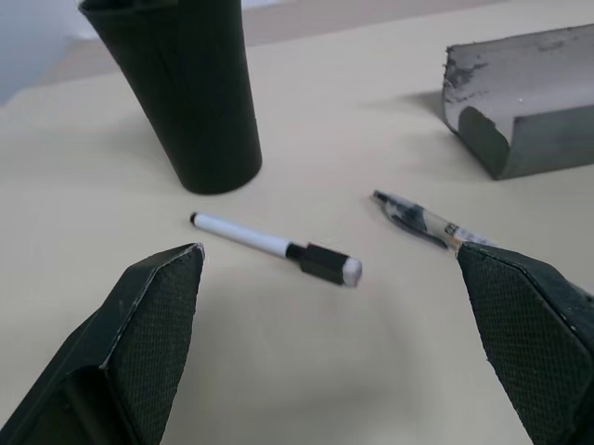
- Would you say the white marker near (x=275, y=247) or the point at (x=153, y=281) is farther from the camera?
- The white marker near (x=275, y=247) is deeper.
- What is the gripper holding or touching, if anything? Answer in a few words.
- Nothing, it looks empty
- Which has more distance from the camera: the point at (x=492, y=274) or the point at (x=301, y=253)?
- Looks like the point at (x=301, y=253).
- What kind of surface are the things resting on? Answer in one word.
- Table
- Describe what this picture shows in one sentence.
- A robot gripper's two dark fingers are open over a pale table with a white and black marker, a pen, a black tapered container and a worn grey metal-looking object on it.
